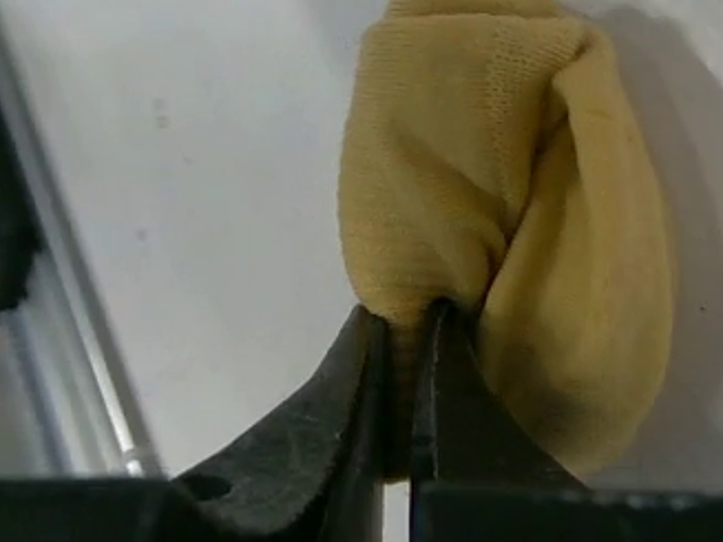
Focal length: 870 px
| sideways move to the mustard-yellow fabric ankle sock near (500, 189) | right by 14 mm |
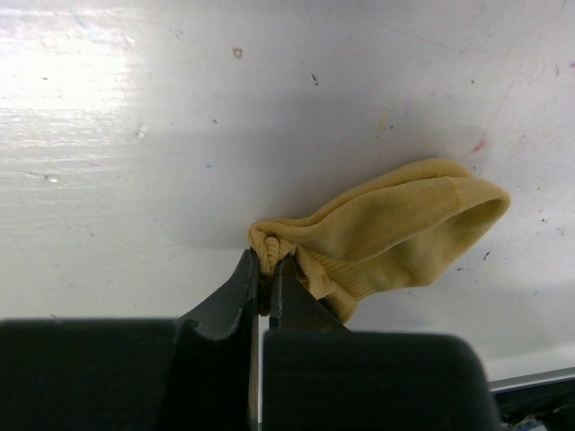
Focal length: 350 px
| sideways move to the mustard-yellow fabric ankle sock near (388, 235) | right by 44 mm |
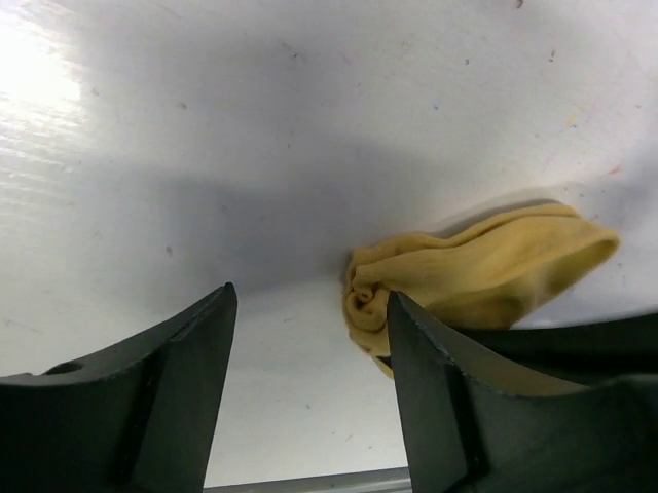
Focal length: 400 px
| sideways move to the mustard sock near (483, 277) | right by 74 mm |
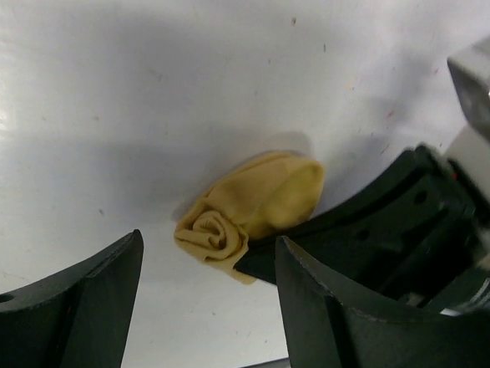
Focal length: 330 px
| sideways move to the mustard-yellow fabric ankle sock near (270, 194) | right by 33 mm |
